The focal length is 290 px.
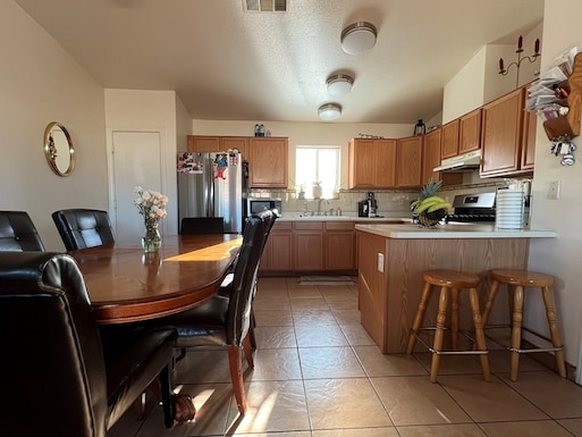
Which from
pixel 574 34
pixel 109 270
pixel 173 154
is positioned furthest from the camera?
pixel 173 154

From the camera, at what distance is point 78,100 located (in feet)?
9.71

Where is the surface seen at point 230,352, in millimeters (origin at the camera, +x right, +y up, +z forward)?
(-287, -642, 1347)

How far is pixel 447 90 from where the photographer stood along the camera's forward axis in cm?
342

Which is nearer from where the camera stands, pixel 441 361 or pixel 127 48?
pixel 441 361

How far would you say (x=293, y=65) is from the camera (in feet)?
9.74

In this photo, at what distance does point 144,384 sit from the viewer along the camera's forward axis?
0.96 m

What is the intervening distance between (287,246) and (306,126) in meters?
1.96

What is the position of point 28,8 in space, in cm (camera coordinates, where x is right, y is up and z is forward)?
(-194, 155, 218)

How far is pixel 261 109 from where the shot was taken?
407cm

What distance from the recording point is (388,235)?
1.85 metres

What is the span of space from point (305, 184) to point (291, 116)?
41.3 inches

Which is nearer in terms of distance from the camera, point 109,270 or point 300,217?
point 109,270

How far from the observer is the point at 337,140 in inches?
182

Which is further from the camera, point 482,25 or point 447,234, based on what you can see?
point 482,25

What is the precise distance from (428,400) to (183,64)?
3.44 metres

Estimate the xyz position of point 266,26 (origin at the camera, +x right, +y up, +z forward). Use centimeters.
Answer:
(-21, 157, 242)

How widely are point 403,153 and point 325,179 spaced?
122 centimetres

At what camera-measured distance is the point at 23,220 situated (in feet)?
5.08

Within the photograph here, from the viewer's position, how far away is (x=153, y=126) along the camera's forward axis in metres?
3.60

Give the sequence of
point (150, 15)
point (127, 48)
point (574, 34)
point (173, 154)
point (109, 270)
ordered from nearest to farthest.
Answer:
1. point (109, 270)
2. point (574, 34)
3. point (150, 15)
4. point (127, 48)
5. point (173, 154)

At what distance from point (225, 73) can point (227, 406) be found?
3061 millimetres

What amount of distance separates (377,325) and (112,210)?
3369 millimetres
